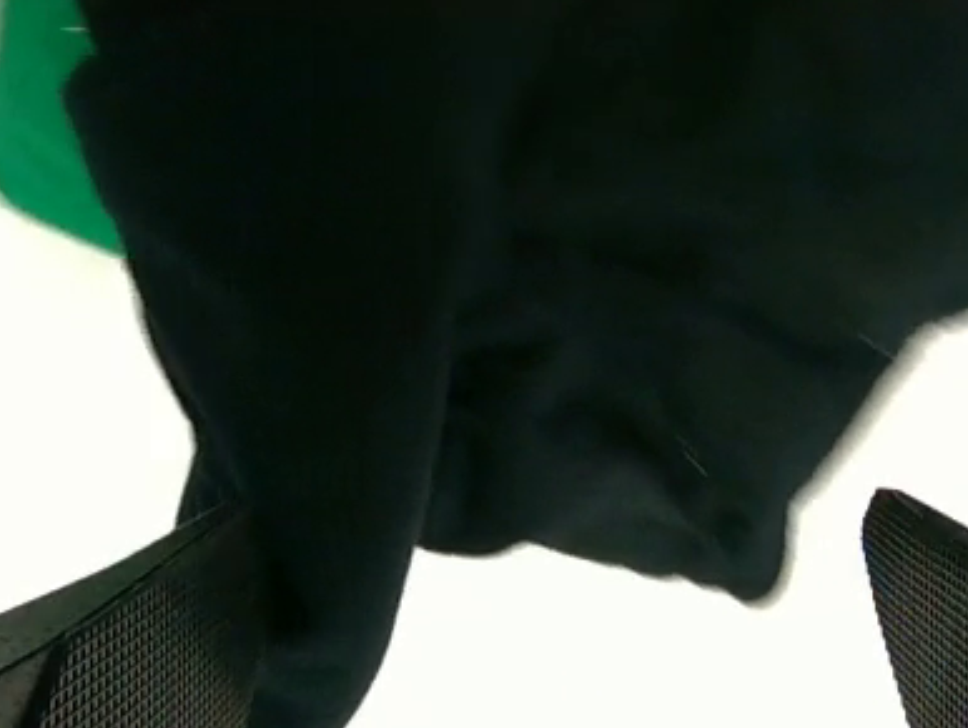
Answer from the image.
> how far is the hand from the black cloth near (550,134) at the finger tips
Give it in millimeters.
83 mm
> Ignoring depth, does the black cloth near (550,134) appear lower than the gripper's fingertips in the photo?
no
